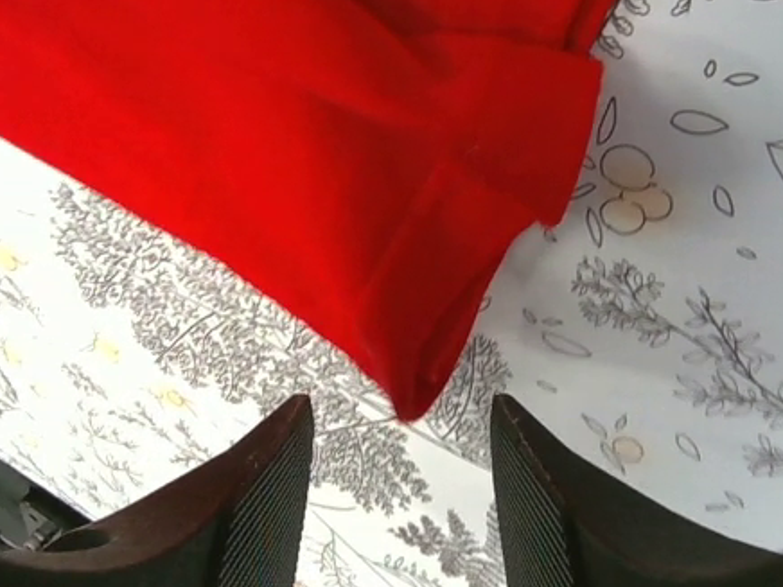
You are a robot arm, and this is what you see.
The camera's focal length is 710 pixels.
The cloth seen at (105,13) has a depth from the camera of 0.15 metres.
With respect to the gripper tips, the lateral displacement of the cloth seen at (105,13) is 0.06 metres to the left.
